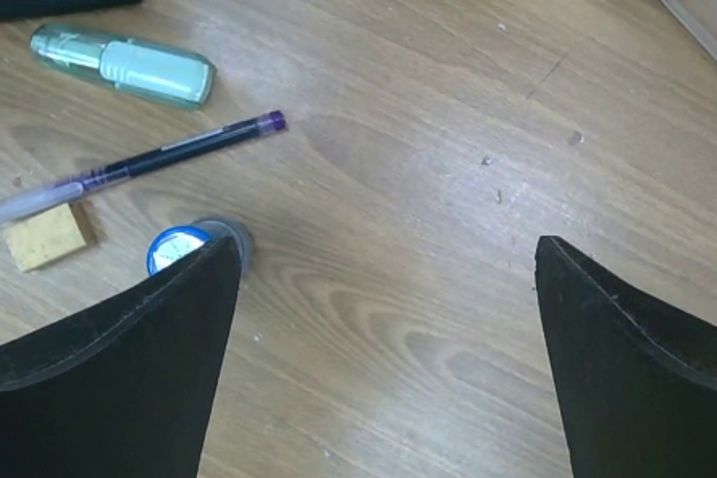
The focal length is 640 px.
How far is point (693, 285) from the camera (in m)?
0.32
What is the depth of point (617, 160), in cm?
32.0
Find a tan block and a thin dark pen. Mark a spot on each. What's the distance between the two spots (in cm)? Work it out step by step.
Tan block: pixel (47, 234), depth ≈ 28.9 cm
Thin dark pen: pixel (131, 165), depth ≈ 29.8 cm
Difference across the image ≈ 4.8 cm
Depth difference = 29.8 - 28.9 = 0.9 cm
Straight-line distance = sqrt(difference across the image^2 + depth difference^2) = sqrt(4.8^2 + 0.9^2) = 4.9 cm
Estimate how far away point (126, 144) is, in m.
0.31
